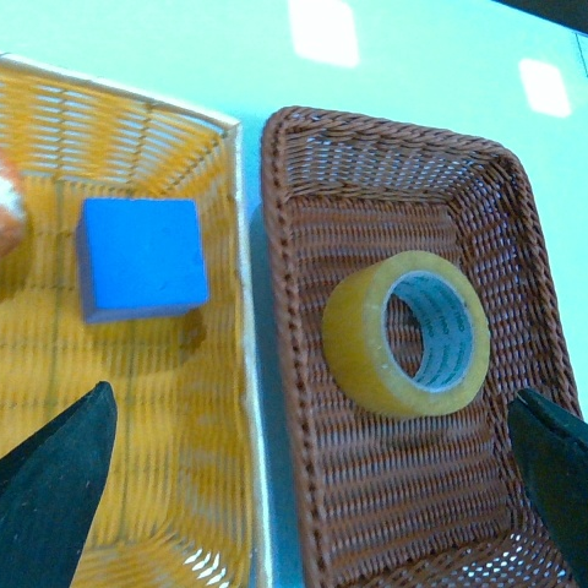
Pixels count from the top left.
Estimate the tape at <444, 303>'s real width, not how big it looks in the image. Report lengths in centimeters.
=> The tape at <444, 303>: about 11.9cm.
How far into the scene is the tape at <444, 303>, counting from the camera in centimeters?
=> 35.5cm from the camera.
